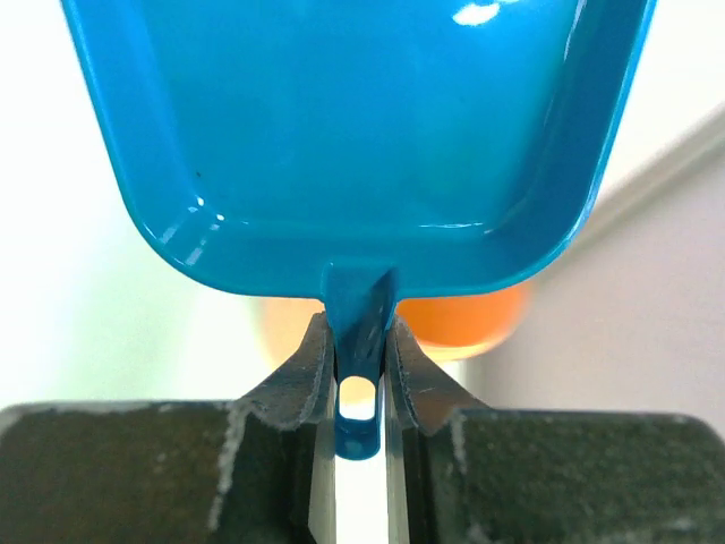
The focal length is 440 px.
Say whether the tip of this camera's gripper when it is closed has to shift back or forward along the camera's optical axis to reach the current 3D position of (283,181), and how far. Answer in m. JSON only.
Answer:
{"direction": "back", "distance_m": 0.023}

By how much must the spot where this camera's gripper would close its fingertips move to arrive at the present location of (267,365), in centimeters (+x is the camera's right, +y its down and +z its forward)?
(-11.9, 9.2, 38.6)

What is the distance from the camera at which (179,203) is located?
0.404ft

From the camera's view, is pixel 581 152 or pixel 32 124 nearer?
pixel 581 152

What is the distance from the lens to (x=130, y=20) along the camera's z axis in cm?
10.3

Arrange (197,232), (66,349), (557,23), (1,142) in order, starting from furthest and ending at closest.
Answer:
(1,142)
(66,349)
(197,232)
(557,23)

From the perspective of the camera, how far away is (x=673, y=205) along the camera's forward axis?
18.67 inches

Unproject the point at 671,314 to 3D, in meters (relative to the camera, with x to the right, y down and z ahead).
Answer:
(0.304, 0.039, 0.439)

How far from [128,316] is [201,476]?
0.541m

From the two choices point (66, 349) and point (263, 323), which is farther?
point (263, 323)

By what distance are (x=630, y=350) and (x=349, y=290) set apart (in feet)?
1.508

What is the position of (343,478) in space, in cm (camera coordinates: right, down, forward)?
(-2.7, 23.3, 50.6)

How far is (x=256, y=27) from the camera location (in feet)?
0.346

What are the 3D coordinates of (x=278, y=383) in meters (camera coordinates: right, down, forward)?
(-0.018, 0.022, 0.089)

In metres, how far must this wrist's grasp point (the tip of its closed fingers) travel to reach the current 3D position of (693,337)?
0.406

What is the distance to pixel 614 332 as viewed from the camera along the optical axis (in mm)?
499

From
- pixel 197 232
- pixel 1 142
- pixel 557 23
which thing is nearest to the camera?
pixel 557 23

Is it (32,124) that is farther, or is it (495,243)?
(32,124)

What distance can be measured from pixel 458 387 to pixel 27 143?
0.678 metres

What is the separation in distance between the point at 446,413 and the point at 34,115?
2.289 ft

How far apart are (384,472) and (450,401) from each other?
1.620 ft

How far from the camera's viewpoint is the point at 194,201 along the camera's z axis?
127 mm

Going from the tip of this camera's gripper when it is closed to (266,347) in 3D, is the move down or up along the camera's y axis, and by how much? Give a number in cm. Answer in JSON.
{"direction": "down", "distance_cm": 7.2}

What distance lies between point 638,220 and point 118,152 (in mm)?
558

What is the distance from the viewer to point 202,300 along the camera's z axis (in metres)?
0.544

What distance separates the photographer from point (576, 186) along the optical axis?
0.371 ft

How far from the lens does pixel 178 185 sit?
4.85 inches
